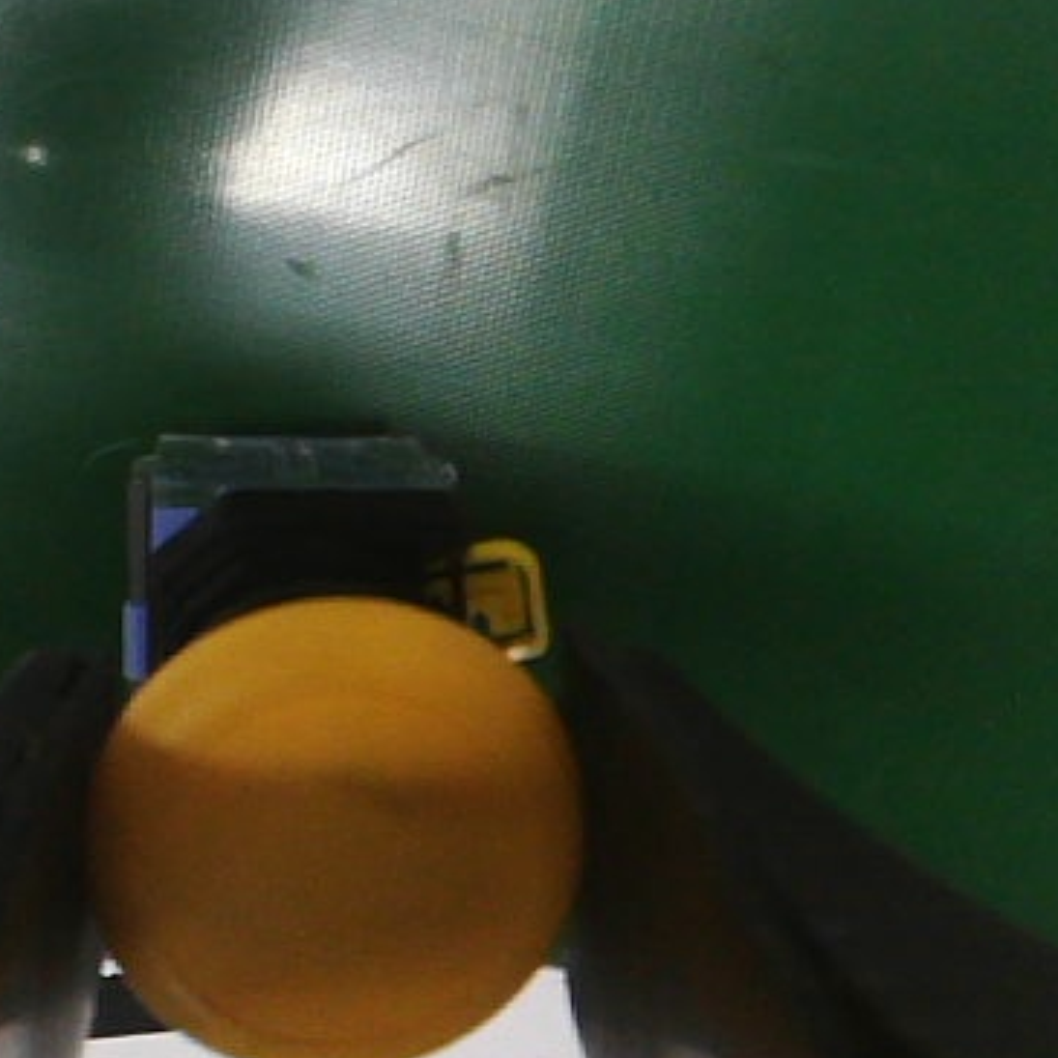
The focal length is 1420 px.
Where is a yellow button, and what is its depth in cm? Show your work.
Pixel: (337, 833)
Edge pixels: (91, 834), (581, 834)
Size in pixels = 581 - 91 = 490 px
Actual size ≈ 3.8 cm
Distance = focal length · actual size / size in pixels = 1420 · 3.8 / 490 = 11.0 cm
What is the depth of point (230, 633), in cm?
11.1
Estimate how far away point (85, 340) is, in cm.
17.9
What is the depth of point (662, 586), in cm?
19.5
